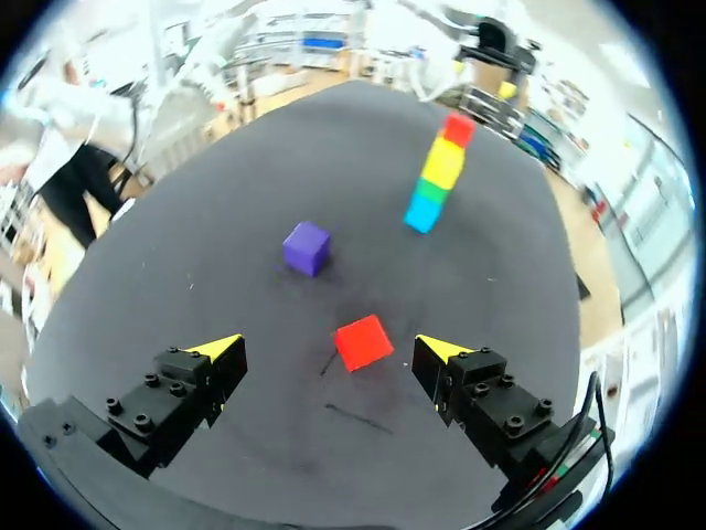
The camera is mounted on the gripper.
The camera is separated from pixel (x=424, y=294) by 20.6 cm.
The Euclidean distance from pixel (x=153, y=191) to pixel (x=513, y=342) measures 49.6 cm.
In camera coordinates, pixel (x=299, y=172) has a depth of 28.7 cm.
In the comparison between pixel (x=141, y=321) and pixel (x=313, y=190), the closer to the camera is pixel (x=141, y=321).
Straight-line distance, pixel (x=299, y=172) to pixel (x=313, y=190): 4.1 cm.
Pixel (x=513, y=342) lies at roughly 18.1 cm from the camera.
